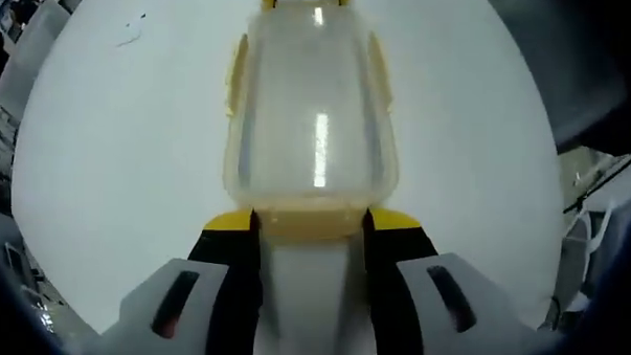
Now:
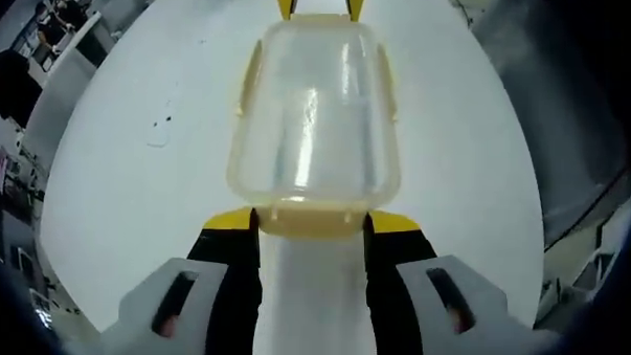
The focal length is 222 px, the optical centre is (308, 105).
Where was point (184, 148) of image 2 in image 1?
[156, 33]
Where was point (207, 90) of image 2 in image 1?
out of view
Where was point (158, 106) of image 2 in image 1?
[133, 11]
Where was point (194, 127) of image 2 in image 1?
[169, 14]
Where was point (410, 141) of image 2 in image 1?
[397, 10]
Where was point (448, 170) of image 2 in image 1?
[440, 37]
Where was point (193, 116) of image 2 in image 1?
[169, 7]
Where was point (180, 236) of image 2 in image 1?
[138, 120]
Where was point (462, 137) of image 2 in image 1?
[448, 16]
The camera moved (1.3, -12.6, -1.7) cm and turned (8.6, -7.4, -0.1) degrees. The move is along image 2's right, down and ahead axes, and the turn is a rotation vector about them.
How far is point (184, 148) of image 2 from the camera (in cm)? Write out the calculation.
In image 1: (156, 33)
Lens distortion: too large to triangulate
Estimated depth ≈ 29.7 cm
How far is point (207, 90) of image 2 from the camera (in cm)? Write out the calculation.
In image 1: out of view, so can't triangulate
Estimated depth ≈ 36.0 cm
